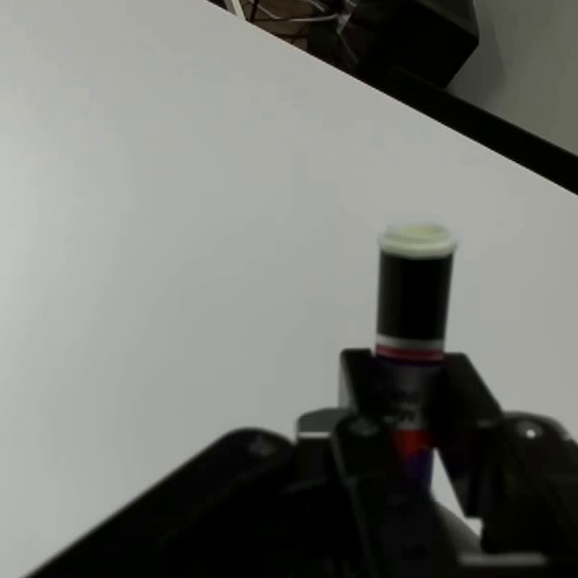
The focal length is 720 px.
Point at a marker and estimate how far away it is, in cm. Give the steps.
Pixel: (417, 244)
Endpoints: (375, 349), (443, 356)
Size in the image = sqrt((443 - 375)^2 + (356 - 349)^2) = 68 px
Physical size: about 1.5 cm
Depth = focal length * physical size / size in the image = 720 * 1.5 / 68 = 15.9 cm
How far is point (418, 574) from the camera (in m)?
0.084
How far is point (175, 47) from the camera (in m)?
0.536
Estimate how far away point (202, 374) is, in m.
0.360
